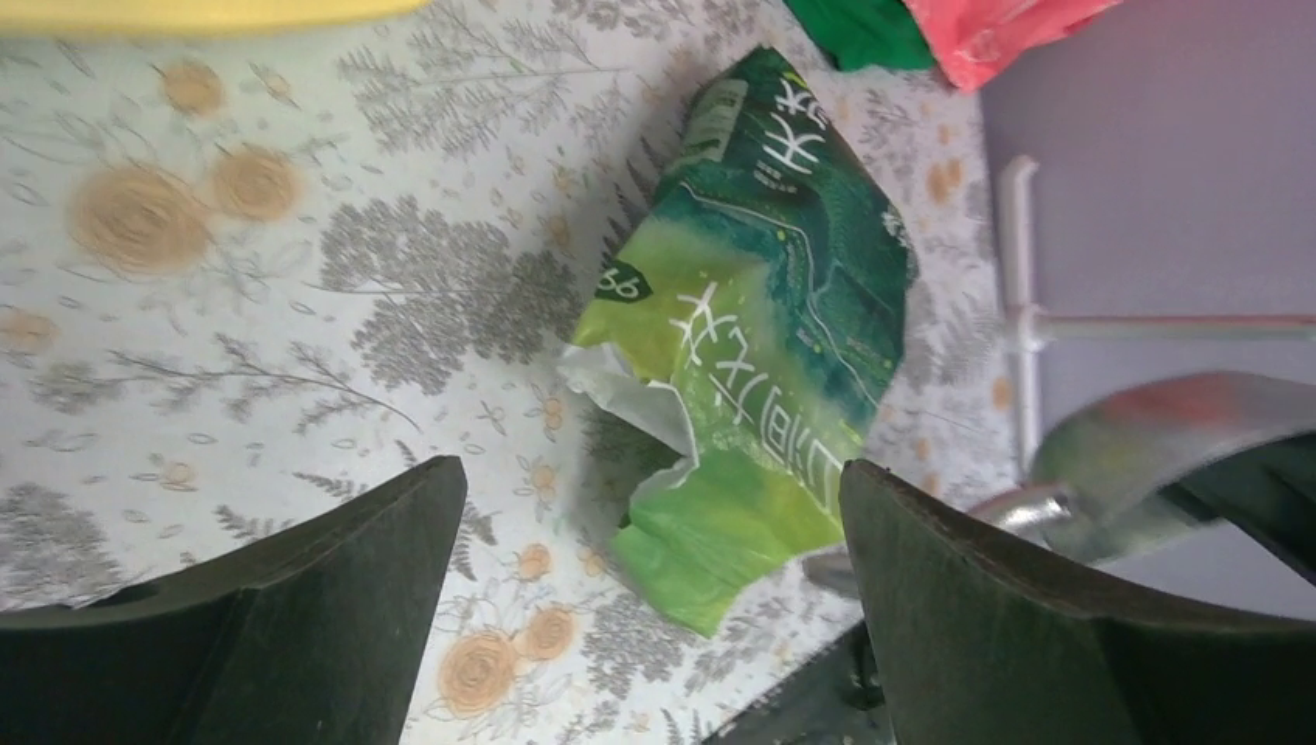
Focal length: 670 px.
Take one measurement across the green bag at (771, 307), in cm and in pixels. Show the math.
True size ≈ 26.7 cm
Edges: (635, 581), (850, 151)
Size in the image = √((850 − 635)² + (581 − 151)²) = 481 px
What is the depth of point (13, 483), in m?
0.218
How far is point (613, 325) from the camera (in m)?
0.284
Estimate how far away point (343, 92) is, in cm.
28.7
